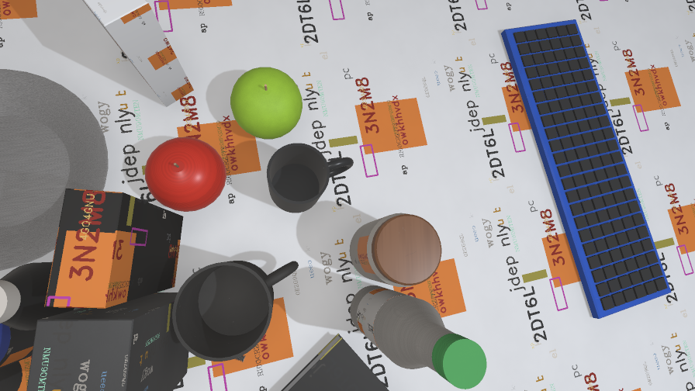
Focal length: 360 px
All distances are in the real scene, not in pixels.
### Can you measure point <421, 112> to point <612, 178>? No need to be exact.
301 mm

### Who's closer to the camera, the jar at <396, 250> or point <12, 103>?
The jar at <396, 250>

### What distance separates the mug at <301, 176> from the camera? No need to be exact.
460 mm

